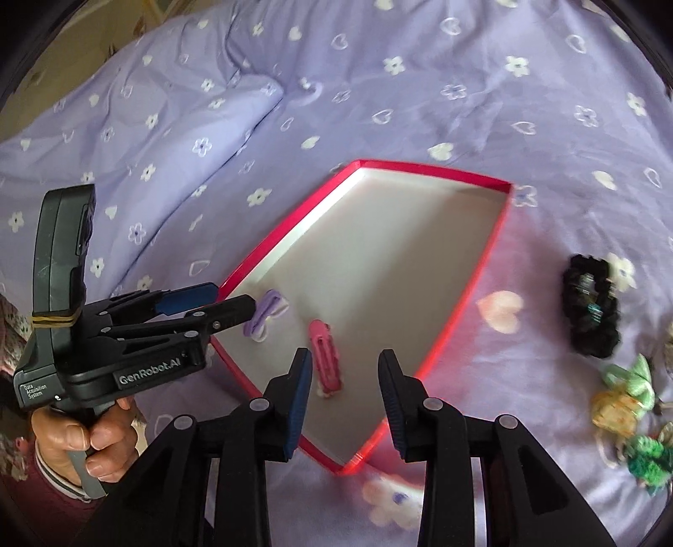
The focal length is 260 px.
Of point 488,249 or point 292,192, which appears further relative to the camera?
point 292,192

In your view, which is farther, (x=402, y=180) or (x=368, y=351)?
(x=402, y=180)

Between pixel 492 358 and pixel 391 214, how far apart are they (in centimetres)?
18.5

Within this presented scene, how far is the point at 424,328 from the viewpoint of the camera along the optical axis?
18.2 cm

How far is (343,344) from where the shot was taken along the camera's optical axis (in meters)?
0.197

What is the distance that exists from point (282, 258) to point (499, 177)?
28.2 centimetres

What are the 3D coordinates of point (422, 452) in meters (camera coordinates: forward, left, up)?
(0.062, -0.024, -0.048)

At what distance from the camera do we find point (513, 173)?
0.793 ft

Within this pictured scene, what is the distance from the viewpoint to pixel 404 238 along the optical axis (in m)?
0.247

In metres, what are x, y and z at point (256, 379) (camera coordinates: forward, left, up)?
(0.203, 0.072, -0.077)

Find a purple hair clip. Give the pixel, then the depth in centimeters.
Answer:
[265, 316], 22.8 centimeters

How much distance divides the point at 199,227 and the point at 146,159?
1.032ft

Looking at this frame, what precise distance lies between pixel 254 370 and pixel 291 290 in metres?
0.086

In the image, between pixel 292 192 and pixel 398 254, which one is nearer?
pixel 398 254

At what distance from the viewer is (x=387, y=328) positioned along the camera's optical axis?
0.194m

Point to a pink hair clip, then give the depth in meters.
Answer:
[325,362], 0.182 meters

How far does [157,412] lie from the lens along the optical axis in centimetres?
23.2

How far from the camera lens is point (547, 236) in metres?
0.187

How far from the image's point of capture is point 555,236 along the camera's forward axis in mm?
182

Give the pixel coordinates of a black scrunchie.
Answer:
[593,312]
